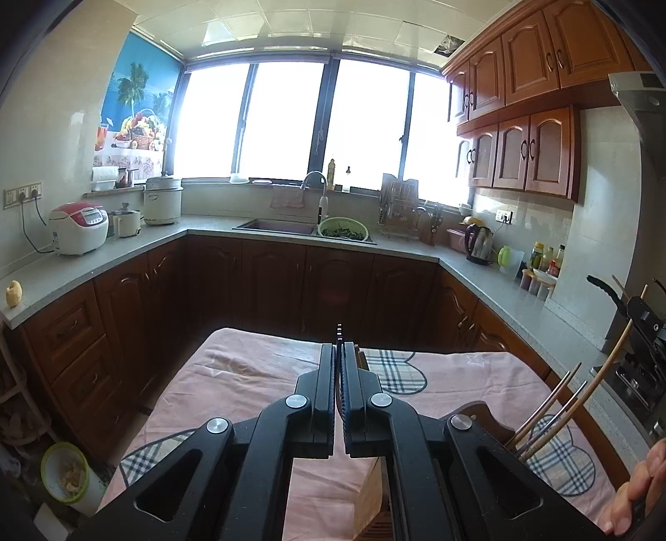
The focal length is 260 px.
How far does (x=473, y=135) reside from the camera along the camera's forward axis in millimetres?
1514

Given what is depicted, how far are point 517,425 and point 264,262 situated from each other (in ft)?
4.344

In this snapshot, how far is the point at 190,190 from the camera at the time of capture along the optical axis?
173.6 cm

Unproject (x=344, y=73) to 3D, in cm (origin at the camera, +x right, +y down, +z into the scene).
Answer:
(8.6, -161.6, 154.7)

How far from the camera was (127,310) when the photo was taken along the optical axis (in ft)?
2.779

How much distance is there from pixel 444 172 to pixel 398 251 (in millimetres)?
1033

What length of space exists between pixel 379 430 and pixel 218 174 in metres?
2.205

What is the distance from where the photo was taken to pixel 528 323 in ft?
2.261

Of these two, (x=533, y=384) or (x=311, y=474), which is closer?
(x=311, y=474)

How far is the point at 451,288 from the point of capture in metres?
1.224

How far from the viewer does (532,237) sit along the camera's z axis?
1234mm

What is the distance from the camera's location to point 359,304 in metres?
1.475

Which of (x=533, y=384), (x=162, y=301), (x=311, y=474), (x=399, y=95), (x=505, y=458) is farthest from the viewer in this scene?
(x=399, y=95)

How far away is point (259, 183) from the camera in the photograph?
5.641 feet

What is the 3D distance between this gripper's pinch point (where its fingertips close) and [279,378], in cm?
33.3

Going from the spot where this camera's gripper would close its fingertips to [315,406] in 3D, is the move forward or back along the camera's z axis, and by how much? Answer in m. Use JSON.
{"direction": "back", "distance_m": 0.049}

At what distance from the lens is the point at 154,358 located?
42.44 inches

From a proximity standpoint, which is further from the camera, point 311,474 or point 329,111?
point 329,111

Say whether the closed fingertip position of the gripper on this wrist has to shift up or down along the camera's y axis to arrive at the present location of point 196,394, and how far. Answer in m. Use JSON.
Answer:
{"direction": "down", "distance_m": 0.144}

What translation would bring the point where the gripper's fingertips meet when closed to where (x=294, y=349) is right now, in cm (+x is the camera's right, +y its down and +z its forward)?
(-7.8, 10.0, 37.6)

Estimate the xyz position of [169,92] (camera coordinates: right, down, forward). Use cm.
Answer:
(-149.1, -171.9, 153.8)

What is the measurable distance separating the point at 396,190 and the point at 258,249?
1.024 m

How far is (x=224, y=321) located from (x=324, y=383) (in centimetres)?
158.5

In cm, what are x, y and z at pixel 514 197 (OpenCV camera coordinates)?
(121.1, -56.7, 138.0)

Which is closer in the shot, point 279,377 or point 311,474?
point 311,474

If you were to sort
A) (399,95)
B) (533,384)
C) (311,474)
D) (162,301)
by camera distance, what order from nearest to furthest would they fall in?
1. (311,474)
2. (533,384)
3. (162,301)
4. (399,95)

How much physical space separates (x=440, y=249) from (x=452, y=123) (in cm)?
106.3
